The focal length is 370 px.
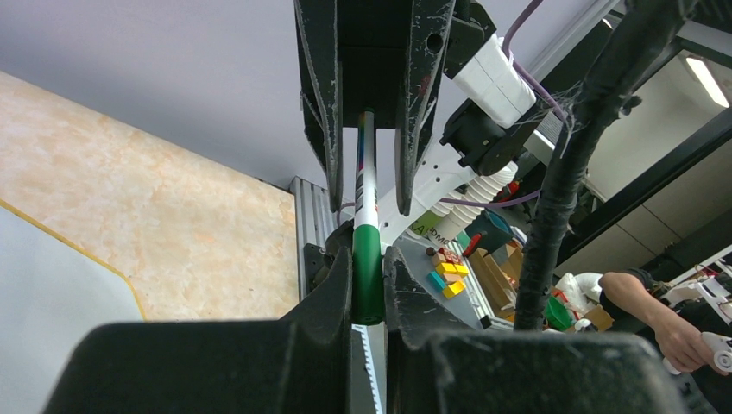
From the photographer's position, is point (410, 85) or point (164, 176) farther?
point (164, 176)

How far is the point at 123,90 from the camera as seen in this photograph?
675mm

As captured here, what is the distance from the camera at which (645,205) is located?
4045 mm

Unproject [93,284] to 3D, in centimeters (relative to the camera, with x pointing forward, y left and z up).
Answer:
(34.7, 26.2, -7.3)

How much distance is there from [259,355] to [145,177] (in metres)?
0.67

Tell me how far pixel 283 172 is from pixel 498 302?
1.16m

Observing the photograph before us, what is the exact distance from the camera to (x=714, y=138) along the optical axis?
146.78 inches

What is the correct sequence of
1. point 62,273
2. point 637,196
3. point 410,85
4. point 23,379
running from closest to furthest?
point 410,85 → point 23,379 → point 62,273 → point 637,196

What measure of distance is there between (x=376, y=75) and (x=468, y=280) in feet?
3.05

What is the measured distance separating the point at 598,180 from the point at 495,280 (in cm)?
350.7

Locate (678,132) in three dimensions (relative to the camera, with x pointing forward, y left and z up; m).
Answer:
(4.058, -3.378, 0.824)

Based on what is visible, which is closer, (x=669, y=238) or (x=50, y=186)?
(x=50, y=186)

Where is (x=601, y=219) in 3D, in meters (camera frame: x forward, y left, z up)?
(4.146, -2.566, -0.139)

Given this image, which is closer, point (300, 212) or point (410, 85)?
point (410, 85)

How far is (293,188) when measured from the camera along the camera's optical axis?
86.0 cm

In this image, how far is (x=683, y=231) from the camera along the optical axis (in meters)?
4.16

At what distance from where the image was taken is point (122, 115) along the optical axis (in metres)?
0.70

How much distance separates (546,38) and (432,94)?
758 mm

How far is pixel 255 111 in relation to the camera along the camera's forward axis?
29.78 inches

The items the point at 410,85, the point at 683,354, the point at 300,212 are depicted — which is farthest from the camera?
the point at 683,354

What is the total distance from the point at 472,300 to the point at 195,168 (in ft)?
2.41

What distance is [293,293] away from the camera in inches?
24.69

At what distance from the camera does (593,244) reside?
4238 millimetres
